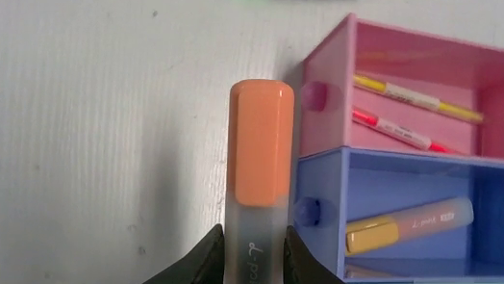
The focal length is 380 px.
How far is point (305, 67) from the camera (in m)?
0.275
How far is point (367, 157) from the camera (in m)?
0.223
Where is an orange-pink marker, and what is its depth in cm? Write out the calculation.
Location: (410, 227)
Edge pixels: (404, 210), (411, 239)
Size in the image = √((411 − 404)² + (239 − 210)²) = 30 px
Actual size ≈ 2.2 cm
Depth = focal length × actual size ÷ size in the image = 380 × 2.2 ÷ 30 = 27.9 cm
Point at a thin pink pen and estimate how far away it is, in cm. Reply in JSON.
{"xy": [400, 130], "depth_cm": 28.8}
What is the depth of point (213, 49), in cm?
25.8
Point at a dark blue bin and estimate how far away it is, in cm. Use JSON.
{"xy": [323, 178], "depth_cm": 22.7}
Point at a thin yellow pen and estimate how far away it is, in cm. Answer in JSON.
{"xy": [415, 97], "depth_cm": 29.0}
